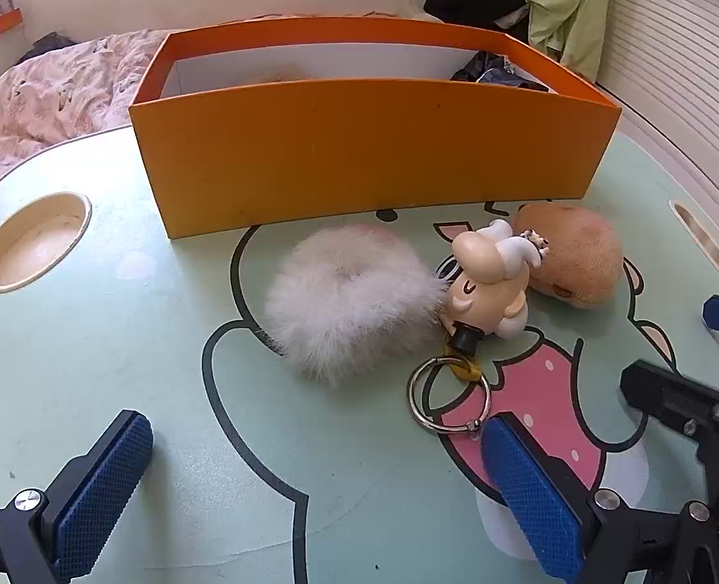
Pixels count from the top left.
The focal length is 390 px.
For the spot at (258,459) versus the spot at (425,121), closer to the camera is the spot at (258,459).
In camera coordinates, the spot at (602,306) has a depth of 167 mm.
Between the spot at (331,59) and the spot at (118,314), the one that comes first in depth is the spot at (118,314).
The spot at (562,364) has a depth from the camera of 143 mm.
